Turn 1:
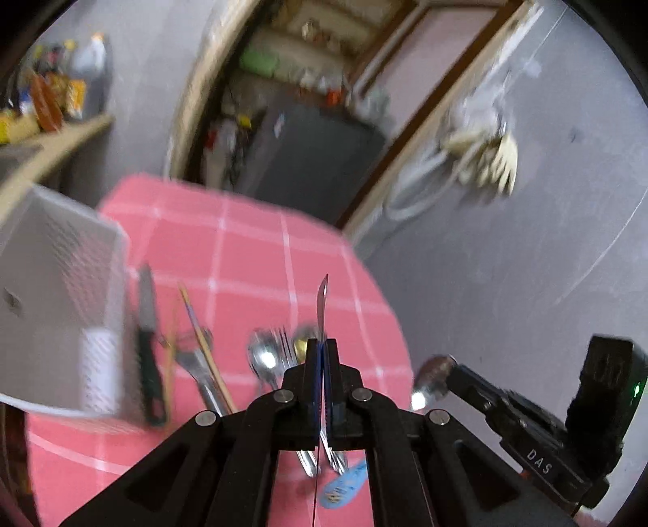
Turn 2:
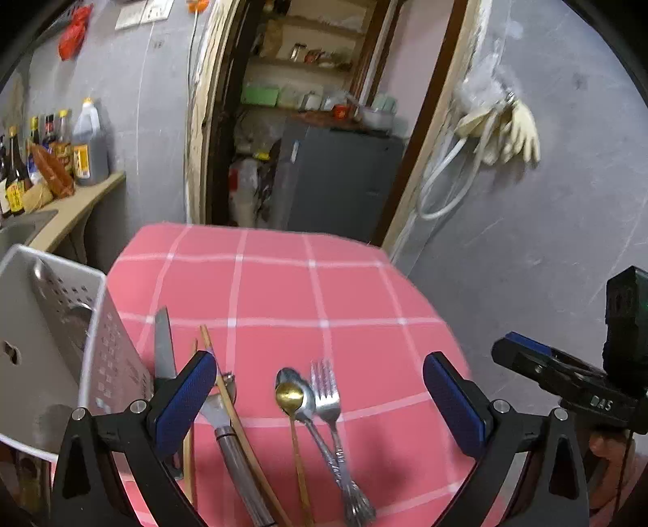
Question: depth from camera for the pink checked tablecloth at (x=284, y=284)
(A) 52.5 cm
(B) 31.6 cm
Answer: (B) 31.6 cm

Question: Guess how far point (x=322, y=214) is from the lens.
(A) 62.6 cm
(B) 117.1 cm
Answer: (B) 117.1 cm

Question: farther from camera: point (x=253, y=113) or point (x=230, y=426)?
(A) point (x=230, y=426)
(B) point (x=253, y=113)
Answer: (B) point (x=253, y=113)

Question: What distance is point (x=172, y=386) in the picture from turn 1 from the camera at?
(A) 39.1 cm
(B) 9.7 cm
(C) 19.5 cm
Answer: (C) 19.5 cm

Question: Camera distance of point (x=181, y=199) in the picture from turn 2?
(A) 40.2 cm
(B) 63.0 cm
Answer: (B) 63.0 cm

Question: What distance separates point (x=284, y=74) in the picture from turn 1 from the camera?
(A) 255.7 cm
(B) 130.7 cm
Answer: (B) 130.7 cm

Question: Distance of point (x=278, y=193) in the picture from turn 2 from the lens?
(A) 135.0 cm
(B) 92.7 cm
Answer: (A) 135.0 cm

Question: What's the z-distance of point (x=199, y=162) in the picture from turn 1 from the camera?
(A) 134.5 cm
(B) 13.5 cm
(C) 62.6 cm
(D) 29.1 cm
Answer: (A) 134.5 cm

